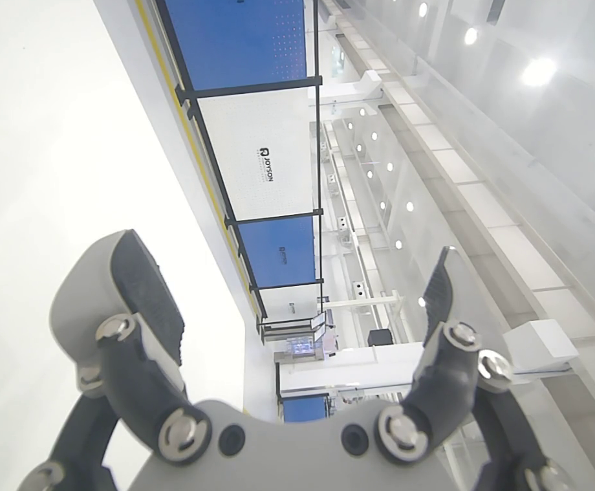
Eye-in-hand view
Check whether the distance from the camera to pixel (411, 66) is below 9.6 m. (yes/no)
Yes
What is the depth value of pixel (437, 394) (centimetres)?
That's 7.3 cm.
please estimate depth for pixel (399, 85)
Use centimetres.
It's roughly 526.6 cm from the lens.
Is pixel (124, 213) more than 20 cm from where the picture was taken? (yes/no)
Yes
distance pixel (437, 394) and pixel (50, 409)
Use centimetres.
About 27.3 cm.
